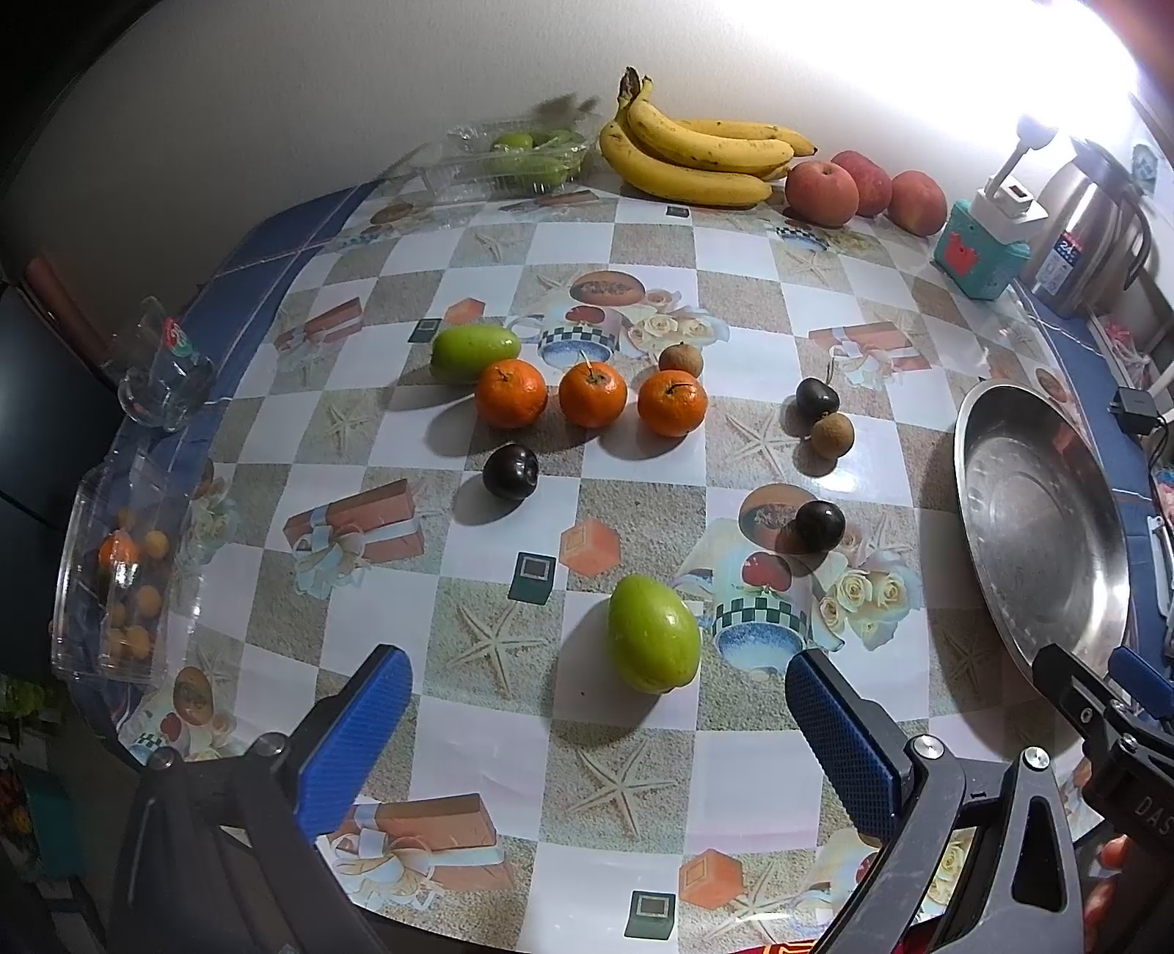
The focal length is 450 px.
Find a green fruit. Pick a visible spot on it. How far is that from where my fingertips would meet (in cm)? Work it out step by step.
Where the fingertips would meet: at (593, 634), depth ≈ 13.1 cm
Green fruit: at (654, 633), depth ≈ 17.3 cm
Forward = object depth - fingertip depth = 17.3 - 13.1 = 4.2 cm
Right of the fingertips ≈ 2.4 cm
Down from the fingertips ≈ 1.1 cm
Straight-line distance = √(forward² + right² + down²) = √(4.2² + 2.4² + 1.1²) = 5.0 cm
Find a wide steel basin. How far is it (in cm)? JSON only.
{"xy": [976, 419], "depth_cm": 22.1}
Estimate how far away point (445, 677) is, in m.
0.203
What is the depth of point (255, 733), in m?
0.189
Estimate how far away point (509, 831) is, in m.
0.171
